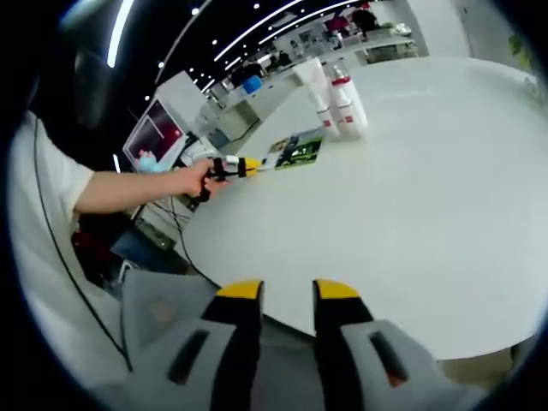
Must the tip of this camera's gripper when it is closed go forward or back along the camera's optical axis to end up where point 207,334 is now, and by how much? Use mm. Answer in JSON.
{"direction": "back", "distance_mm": 76}

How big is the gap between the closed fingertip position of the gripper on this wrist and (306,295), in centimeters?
10.0

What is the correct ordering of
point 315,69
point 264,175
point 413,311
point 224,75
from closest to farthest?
point 413,311, point 315,69, point 264,175, point 224,75

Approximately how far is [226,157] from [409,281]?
434 mm

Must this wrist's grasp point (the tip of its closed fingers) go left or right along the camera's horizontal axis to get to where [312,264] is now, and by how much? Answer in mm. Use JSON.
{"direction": "right", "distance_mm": 25}

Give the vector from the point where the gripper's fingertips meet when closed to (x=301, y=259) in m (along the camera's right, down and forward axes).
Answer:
(0.011, 0.028, 0.114)

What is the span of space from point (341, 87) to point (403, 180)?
207mm

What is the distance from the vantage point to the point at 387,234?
196 mm

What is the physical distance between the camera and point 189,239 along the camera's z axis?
0.466 metres

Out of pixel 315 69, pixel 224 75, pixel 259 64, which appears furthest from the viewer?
pixel 224 75

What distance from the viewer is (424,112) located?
0.929 feet

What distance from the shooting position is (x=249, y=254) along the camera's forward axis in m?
0.300

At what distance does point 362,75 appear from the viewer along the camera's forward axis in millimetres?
630

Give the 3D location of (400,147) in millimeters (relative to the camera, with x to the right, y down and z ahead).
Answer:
(207, -96, 268)

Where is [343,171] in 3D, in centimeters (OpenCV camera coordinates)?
(10.4, -5.2, 30.8)

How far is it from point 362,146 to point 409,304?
0.957 feet

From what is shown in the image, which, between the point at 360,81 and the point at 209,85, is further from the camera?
the point at 209,85

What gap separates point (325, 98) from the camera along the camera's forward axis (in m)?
0.315

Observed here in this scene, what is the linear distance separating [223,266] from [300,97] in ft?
2.788

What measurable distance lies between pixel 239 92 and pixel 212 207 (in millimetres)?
3226

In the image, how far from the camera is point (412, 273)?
149mm

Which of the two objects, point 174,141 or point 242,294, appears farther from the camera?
point 174,141

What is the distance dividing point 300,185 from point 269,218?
0.088m

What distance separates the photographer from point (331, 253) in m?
0.224

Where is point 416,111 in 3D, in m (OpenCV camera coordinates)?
(0.307, -0.210, 0.300)

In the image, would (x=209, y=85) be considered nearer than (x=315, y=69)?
No

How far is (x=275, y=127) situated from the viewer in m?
0.668
